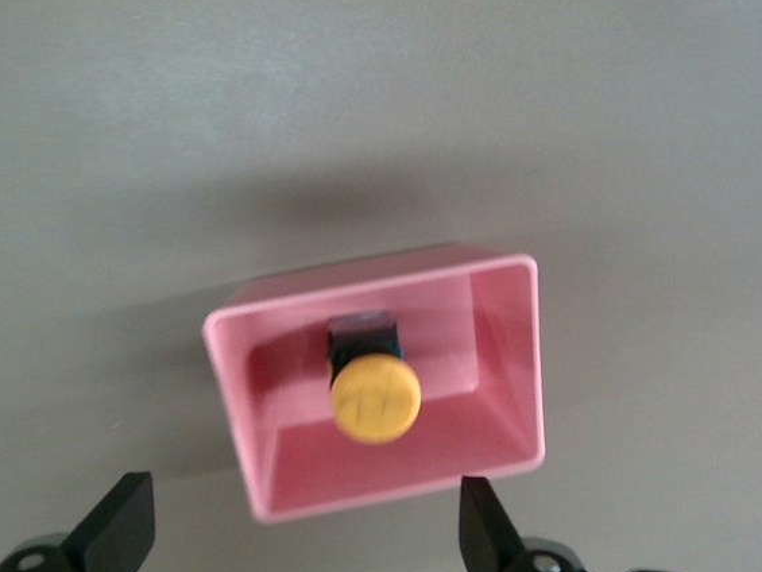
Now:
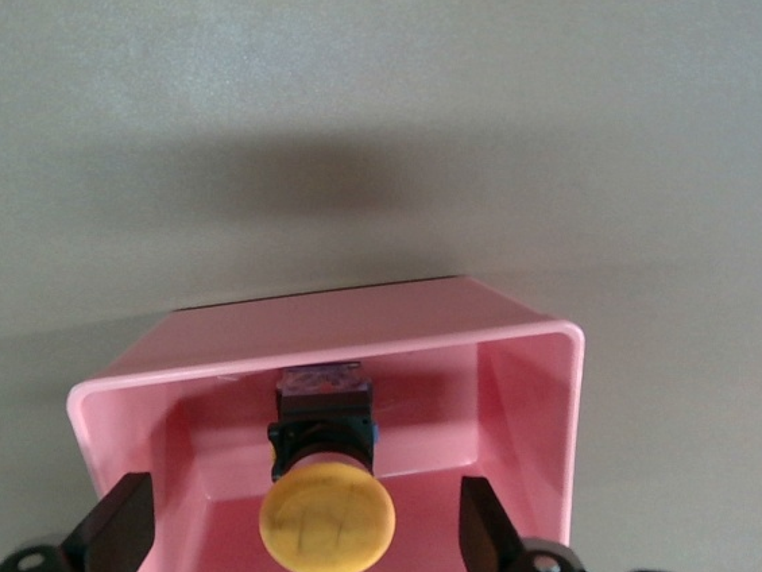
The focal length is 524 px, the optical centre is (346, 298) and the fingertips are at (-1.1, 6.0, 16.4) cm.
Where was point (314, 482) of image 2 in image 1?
[365, 368]
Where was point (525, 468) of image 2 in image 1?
[510, 373]
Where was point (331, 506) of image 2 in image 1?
[378, 384]
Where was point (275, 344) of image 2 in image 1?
[333, 284]
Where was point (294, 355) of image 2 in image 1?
[342, 289]
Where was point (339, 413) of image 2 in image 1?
[375, 338]
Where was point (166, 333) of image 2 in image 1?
[253, 287]
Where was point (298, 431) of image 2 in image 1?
[348, 351]
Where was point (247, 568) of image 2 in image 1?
[310, 464]
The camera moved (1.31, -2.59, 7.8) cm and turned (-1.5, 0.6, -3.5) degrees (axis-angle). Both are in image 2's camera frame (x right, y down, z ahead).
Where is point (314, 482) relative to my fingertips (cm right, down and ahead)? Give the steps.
Match in image 1: (365, 368)
Lens distortion: small
Without the rotation = (365, 368) rotated by (1.5, -0.6, 3.5) degrees = (356, 355)
Shift in y = 355 - 482 = -127 px
Pixels from centre = 355 - 298 = 57 px
Depth = (focal length * move down - pixels from centre * move ahead) / shift = (524 * (-2.59) - 57 * 7.8) / (-127) = (-1357.16 - 444.6) / (-127) = -1801.76 / (-127) = 14.2 cm
Right of the camera = (x - centre x) * depth / focal length = (314 - 346) * 14.2 / 524 = -0.9 cm
Down from the camera = (y - centre y) * depth / focal length = (482 - 298) * 14.2 / 524 = 5.0 cm
Offset = (right, down, depth) - fingertips = (-0.9, 5.0, 14.2) - (-1.1, 6.0, 16.4) = (0.2, -1.0, -2.2) cm
Between the fingers? maybe
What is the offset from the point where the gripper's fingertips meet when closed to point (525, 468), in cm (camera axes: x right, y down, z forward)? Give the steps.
Match in image 1: (510, 373)
Lens distortion: small
Without the rotation = (510, 373) rotated by (1.5, -0.6, 3.5) degrees = (499, 368)
Shift in y = 368 - 468 = -100 px
Pixels from centre = 368 - 298 = 70 px
Depth = (focal length * move down - pixels from centre * move ahead) / shift = (524 * (-2.59) - 70 * 7.8) / (-100) = (-1357.16 - 546) / (-100) = -1903.16 / (-100) = 19.0 cm
Right of the camera = (x - centre x) * depth / focal length = (525 - 346) * 19.0 / 524 = 6.5 cm
Down from the camera = (y - centre y) * depth / focal length = (468 - 298) * 19.0 / 524 = 6.2 cm
Offset = (right, down, depth) - fingertips = (6.5, 6.2, 19.0) - (-1.1, 6.0, 16.4) = (7.6, 0.2, 2.6) cm
Between the fingers? no
